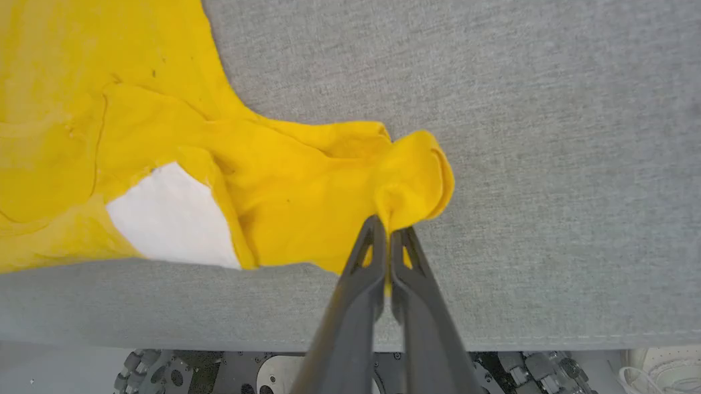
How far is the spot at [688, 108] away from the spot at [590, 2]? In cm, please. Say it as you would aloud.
five centimetres
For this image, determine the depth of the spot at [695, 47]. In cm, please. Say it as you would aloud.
ten centimetres
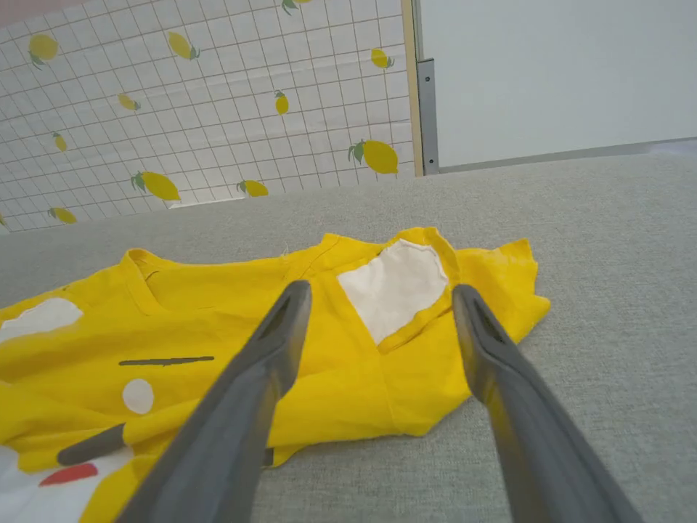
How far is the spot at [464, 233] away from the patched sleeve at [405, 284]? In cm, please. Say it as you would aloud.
ten centimetres
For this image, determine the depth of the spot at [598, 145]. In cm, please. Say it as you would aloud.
ninety-six centimetres
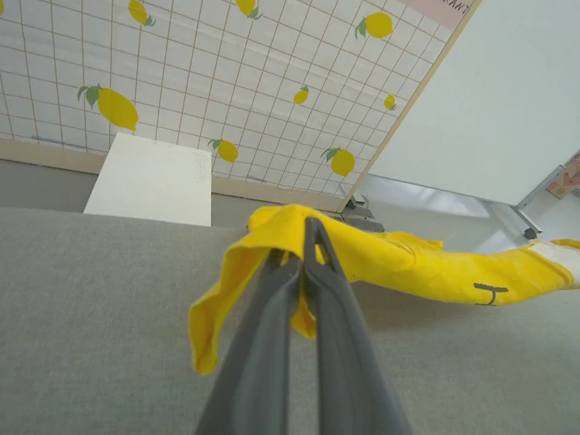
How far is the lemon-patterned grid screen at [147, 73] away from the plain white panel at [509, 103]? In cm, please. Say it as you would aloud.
one hundred twenty centimetres
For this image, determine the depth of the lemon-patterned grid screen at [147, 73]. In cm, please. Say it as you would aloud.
fifty-nine centimetres
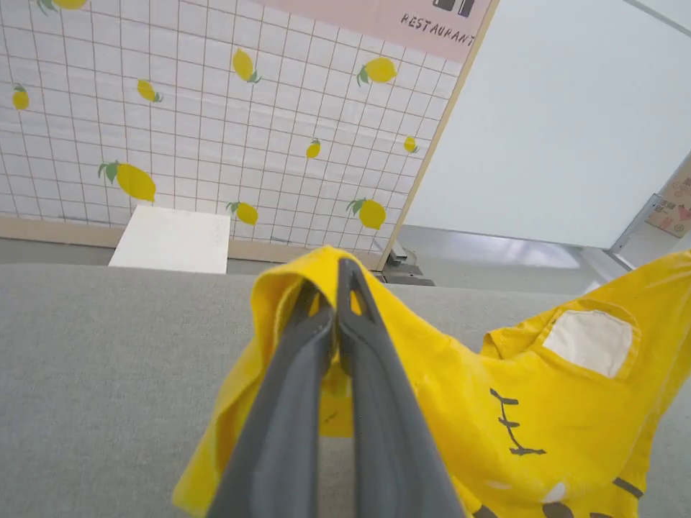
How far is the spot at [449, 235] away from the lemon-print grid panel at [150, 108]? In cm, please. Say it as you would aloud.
one hundred fourteen centimetres
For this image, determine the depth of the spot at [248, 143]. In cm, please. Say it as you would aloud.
seventy-six centimetres
